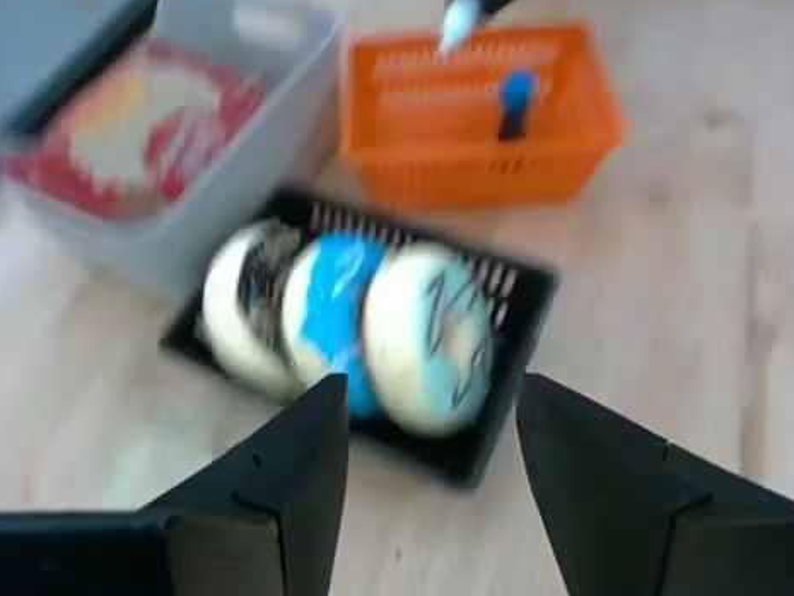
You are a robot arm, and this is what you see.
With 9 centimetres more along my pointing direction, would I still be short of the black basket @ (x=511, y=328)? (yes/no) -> yes
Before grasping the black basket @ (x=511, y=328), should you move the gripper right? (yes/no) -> yes
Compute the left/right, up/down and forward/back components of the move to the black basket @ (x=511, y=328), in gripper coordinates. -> right by 5.3 centimetres / down by 5.2 centimetres / forward by 15.2 centimetres
